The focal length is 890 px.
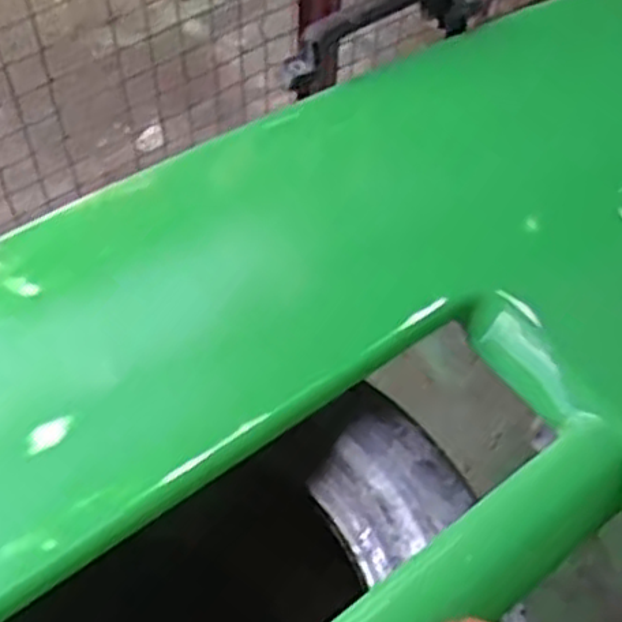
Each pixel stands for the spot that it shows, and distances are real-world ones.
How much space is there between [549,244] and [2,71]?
701 mm

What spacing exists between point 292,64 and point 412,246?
0.899 ft

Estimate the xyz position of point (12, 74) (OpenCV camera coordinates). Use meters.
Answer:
(-0.369, -0.293, 1.134)

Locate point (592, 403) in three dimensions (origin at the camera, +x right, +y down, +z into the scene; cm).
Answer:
(22.2, 7.2, 69.0)

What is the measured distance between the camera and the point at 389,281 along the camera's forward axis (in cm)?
110.7

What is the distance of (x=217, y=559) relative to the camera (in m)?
0.89

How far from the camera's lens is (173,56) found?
1.32m

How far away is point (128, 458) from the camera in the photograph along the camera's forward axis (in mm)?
1213

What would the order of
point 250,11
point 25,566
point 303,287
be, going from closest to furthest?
point 25,566 < point 303,287 < point 250,11

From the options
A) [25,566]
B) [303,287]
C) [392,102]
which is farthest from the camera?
[303,287]

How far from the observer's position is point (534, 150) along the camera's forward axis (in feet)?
3.41

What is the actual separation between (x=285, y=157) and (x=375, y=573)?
0.59m

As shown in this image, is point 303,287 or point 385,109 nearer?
point 385,109

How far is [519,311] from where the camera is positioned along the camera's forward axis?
696 millimetres

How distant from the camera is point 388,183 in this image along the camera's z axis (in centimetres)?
106.0

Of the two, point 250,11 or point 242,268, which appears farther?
point 250,11

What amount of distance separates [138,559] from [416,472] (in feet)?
1.21

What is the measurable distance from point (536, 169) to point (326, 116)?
0.25 m

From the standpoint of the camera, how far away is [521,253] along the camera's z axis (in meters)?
1.06

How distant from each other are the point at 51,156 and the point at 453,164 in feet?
1.90

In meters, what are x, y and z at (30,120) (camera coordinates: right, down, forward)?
(-0.369, -0.250, 1.200)

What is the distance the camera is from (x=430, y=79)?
103.5cm
